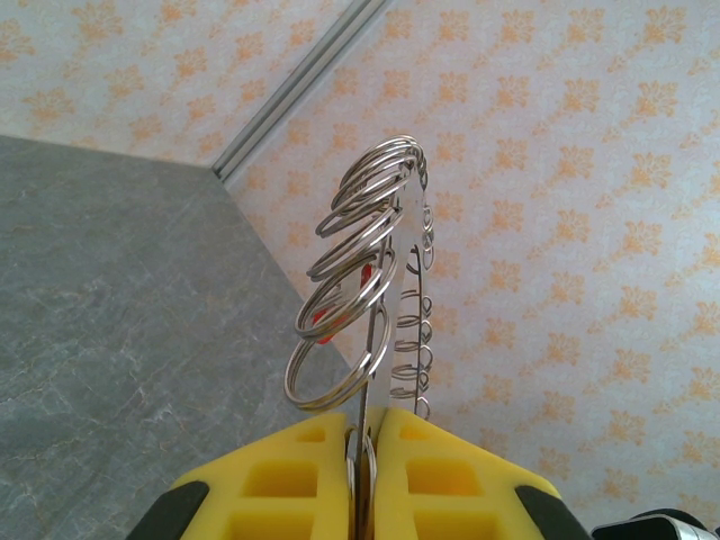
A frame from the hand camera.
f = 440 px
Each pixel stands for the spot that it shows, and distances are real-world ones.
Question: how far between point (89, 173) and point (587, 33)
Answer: About 70.9 cm.

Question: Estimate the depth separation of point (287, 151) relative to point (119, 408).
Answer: About 42.6 cm.

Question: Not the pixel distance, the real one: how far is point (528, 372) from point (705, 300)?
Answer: About 25.9 cm.

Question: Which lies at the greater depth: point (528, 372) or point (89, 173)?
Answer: Point (528, 372).

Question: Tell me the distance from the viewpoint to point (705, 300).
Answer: About 60.1 cm.

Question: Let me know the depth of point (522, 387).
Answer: About 70.6 cm.

